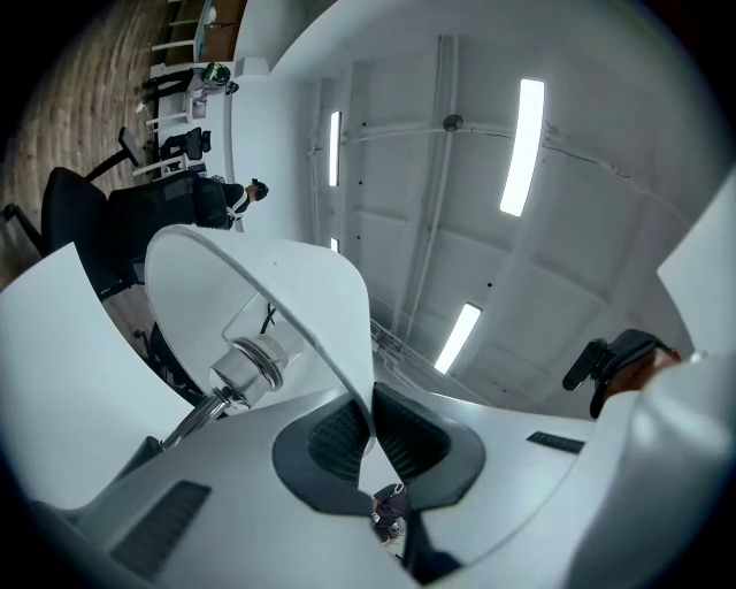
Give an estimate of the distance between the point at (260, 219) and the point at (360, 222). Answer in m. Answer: 2.07m
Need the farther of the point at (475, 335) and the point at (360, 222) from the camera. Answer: The point at (360, 222)
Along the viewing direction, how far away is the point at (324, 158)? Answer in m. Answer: 2.88m
